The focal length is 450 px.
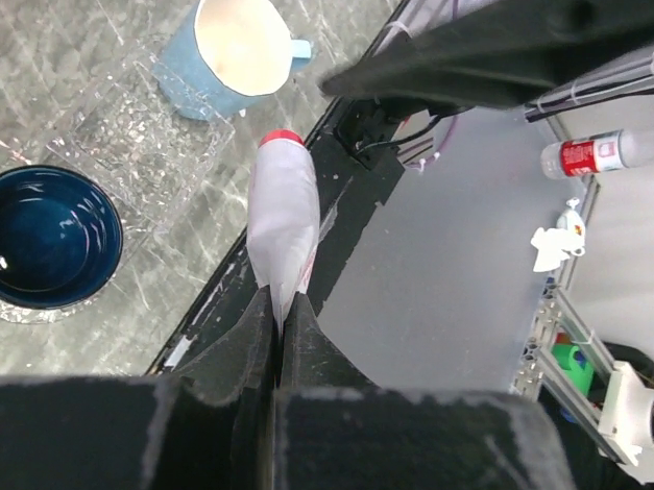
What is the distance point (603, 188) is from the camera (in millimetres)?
1147

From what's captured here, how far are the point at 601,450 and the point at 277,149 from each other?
1.052 m

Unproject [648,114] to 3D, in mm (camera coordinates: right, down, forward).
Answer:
(543, -222, 782)

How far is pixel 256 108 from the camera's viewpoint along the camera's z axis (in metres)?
0.467

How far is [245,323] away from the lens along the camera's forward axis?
109 millimetres

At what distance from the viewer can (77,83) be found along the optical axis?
363mm

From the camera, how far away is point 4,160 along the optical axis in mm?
329

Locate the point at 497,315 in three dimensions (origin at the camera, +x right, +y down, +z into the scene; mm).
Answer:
(264, 110, 712)

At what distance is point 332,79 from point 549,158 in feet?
2.523

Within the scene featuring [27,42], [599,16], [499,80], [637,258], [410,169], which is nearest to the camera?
[599,16]

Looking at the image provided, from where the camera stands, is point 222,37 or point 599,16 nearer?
point 599,16

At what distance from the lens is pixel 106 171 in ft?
1.222

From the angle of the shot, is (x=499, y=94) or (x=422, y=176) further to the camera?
(x=422, y=176)

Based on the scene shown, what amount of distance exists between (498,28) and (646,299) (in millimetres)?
1606

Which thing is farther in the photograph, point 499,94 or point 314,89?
point 314,89

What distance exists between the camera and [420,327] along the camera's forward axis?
1.971 feet

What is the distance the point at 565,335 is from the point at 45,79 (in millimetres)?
884

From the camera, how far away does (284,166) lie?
0.192m

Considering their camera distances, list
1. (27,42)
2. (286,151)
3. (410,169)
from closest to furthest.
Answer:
(286,151) → (27,42) → (410,169)

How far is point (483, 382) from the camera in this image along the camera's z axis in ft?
2.234

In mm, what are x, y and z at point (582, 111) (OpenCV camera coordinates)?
(461, -242, 831)

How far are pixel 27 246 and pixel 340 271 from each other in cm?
30.9

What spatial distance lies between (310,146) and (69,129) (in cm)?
24.8
